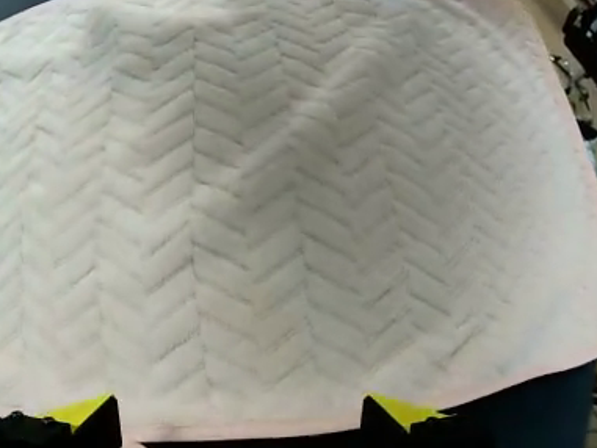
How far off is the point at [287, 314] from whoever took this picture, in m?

Around 0.152 meters.

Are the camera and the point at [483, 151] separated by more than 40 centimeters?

No.

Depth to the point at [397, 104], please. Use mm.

Around 196 millimeters.

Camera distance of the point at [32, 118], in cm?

Around 15.8 centimeters.

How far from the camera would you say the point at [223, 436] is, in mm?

Around 126 millimeters.

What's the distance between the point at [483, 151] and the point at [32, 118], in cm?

Around 30.0 centimeters.

